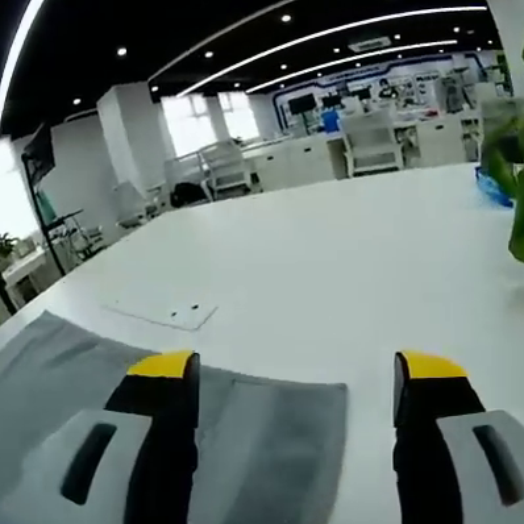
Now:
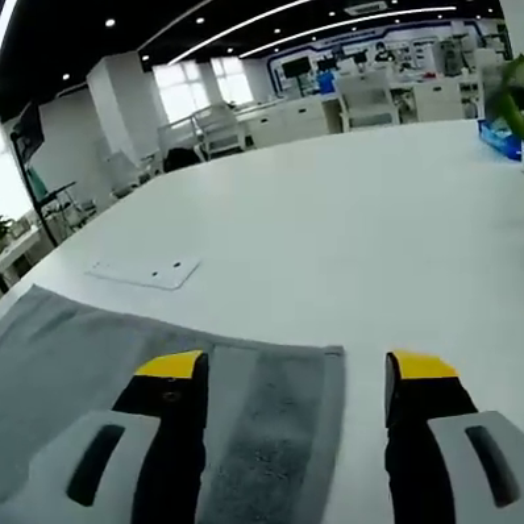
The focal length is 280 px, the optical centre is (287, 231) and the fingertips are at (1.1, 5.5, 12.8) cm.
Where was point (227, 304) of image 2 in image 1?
[244, 346]
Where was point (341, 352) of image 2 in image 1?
[345, 388]
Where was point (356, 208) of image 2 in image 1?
[359, 259]
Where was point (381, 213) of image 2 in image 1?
[382, 264]
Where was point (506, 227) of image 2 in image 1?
[495, 271]
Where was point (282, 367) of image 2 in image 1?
[293, 400]
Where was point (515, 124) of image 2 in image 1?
[503, 181]
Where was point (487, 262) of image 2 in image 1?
[474, 307]
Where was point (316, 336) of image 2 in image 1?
[323, 375]
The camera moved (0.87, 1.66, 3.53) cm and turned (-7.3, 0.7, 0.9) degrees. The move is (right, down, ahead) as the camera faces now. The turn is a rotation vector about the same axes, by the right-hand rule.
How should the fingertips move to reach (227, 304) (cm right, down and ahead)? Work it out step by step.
In image 1: (244, 346)
Lens distortion: small
Corrected for the turn = (244, 346) rotated by (7.3, -0.7, -0.9) degrees = (244, 307)
Shift in x = 244 − 227 = 17 px
Pixels from centre = 244 − 287 = -43 px
Depth = (focal length × move right − pixels from centre × move ahead) ÷ shift = (280 × 0.87 − (-43) × 3.53) ÷ 17 = (243.6 − (-151.79)) ÷ 17 = 395.39 ÷ 17 = 23.3 cm
Right of the camera ≈ -5.2 cm
Down from the camera ≈ 6.4 cm
From the fingertips = (right, down, depth) − fingertips = (-5.2, 6.4, 23.3) − (1.1, 5.5, 12.8) = (-6.3, 0.9, 10.5) cm
Between the fingers? no
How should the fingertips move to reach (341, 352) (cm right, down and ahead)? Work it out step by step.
In image 1: (345, 388)
Lens distortion: too large to triangulate
Depth ≈ 16.8 cm
Right of the camera ≈ 3.5 cm
Down from the camera ≈ 7.9 cm
From the fingertips = (right, down, depth) − fingertips = (3.5, 7.9, 16.8) − (1.1, 5.5, 12.8) = (2.4, 2.4, 4.0) cm
Between the fingers? no
